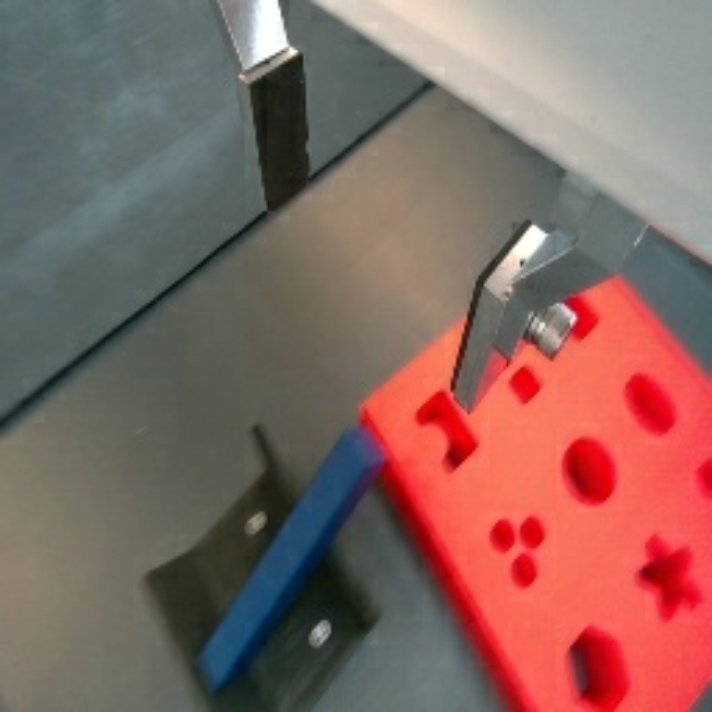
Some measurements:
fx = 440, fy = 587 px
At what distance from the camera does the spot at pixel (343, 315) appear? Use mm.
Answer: 405
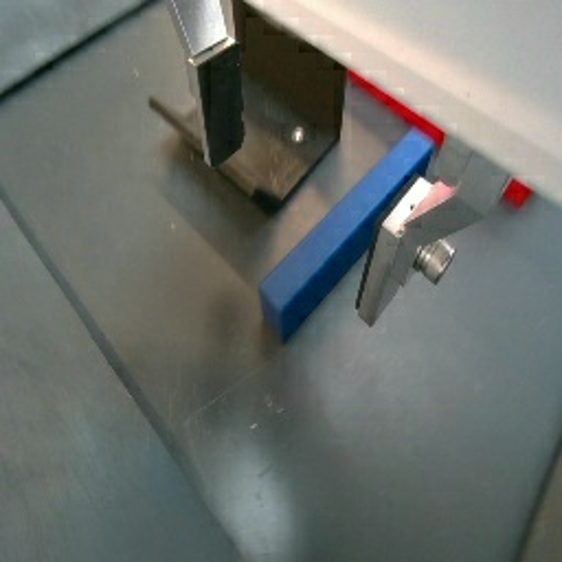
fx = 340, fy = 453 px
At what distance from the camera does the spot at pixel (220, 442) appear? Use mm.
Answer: 200
